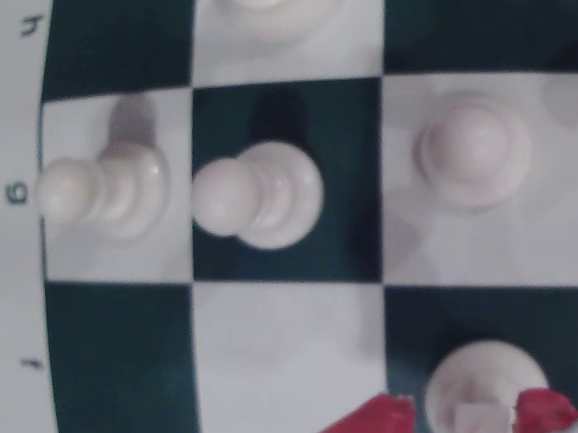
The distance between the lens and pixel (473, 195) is 13 cm.
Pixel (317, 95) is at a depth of 14 cm.
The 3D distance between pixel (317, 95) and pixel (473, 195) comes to 3 cm.
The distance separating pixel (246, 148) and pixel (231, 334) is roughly 4 cm.
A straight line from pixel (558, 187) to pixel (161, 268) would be 8 cm long.
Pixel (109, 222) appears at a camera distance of 14 cm.
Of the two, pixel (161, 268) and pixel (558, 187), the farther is pixel (161, 268).
